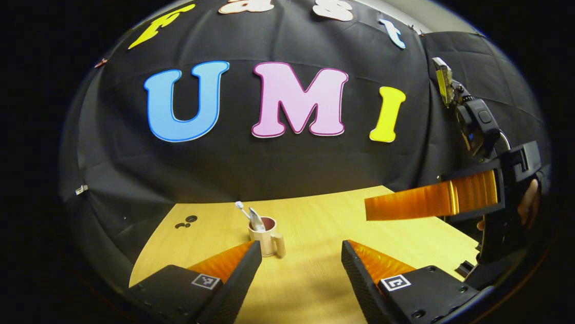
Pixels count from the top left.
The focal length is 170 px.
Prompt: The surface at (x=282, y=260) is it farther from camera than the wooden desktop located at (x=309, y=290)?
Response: yes

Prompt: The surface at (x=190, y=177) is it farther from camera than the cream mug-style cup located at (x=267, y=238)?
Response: yes

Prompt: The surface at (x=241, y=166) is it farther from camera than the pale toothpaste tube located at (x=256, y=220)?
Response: yes

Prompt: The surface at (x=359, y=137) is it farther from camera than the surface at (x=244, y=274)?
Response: yes

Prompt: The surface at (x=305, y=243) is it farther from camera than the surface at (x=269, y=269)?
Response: yes

